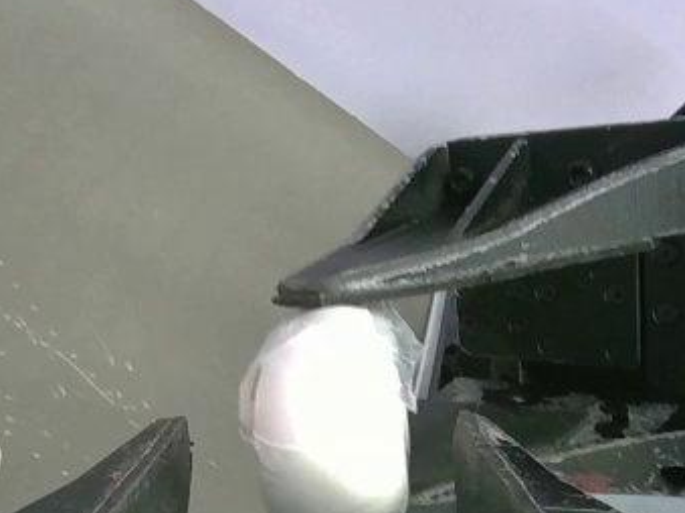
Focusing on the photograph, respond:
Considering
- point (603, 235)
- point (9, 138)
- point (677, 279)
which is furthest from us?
point (9, 138)

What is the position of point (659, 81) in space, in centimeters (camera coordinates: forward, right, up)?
(71.7, 27.8, 15.2)

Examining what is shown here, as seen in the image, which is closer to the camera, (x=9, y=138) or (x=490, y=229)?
(x=490, y=229)

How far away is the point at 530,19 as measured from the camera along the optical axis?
707 millimetres

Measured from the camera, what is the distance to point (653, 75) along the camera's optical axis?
71.6 centimetres

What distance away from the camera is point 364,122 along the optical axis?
788 millimetres

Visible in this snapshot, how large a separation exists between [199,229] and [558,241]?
0.357m

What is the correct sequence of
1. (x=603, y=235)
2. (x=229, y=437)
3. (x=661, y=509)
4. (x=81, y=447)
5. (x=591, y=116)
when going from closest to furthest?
(x=603, y=235) < (x=81, y=447) < (x=229, y=437) < (x=661, y=509) < (x=591, y=116)

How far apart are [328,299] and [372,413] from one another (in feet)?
0.113

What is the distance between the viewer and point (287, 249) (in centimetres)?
53.0

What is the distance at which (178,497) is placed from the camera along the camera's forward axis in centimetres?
13.4

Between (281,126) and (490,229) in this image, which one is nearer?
(490,229)

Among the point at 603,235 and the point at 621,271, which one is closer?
the point at 603,235

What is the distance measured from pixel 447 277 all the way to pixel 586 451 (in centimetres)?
5.3

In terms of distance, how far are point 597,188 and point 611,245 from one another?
0.012 metres

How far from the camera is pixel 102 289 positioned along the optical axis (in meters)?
0.412

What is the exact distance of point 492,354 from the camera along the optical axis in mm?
217

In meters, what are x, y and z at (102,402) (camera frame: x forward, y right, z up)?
(0.365, -0.114, -0.069)

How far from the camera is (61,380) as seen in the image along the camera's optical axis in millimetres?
360

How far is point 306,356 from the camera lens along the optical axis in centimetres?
12.2

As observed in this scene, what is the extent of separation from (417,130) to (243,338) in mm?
398

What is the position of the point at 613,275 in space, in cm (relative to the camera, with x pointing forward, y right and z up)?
(19.6, 6.6, -0.5)

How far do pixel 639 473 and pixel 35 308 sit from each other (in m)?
0.300
